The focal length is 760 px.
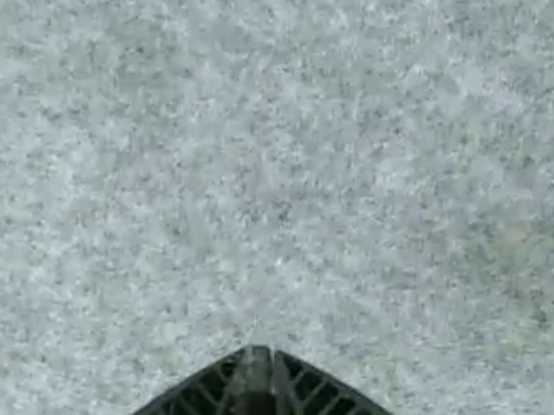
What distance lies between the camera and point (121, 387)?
20.2cm

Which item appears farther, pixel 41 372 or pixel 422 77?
pixel 41 372

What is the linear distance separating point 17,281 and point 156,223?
0.040 m

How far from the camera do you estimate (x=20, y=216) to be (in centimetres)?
19.2

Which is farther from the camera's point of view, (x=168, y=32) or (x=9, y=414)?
(x=9, y=414)

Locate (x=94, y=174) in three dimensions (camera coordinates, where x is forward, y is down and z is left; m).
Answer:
(0.188, -0.008, 0.044)

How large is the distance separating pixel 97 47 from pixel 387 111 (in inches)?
2.71

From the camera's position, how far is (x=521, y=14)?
6.76 inches

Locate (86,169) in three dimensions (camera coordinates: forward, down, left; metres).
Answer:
(0.188, -0.009, 0.046)

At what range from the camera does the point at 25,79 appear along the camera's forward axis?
0.602 feet

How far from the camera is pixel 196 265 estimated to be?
192 millimetres

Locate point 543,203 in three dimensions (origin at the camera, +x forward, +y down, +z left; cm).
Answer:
(18.1, -0.1, -6.4)

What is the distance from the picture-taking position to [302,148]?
0.183 meters

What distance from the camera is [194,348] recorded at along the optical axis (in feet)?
0.649

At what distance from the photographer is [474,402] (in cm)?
19.5

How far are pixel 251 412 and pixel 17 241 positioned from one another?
10.0 cm

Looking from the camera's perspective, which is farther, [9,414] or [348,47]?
[9,414]

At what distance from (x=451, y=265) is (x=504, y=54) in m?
0.051

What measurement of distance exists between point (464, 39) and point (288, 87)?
0.041 metres

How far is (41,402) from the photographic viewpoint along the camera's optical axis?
204 mm

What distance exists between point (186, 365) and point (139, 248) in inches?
1.33
